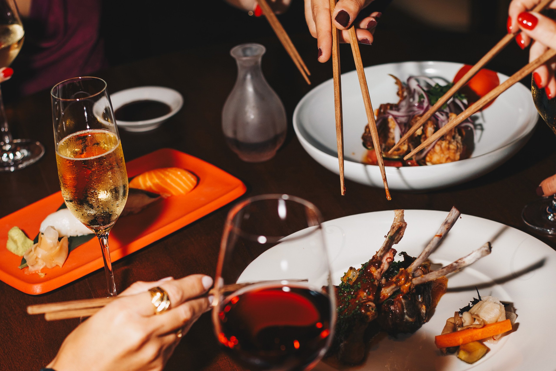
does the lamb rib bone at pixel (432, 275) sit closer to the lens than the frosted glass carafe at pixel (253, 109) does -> yes
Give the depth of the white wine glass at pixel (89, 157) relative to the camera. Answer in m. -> 0.531 m
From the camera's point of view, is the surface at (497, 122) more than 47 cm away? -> yes
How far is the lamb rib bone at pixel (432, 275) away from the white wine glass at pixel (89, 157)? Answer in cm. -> 27.1 cm
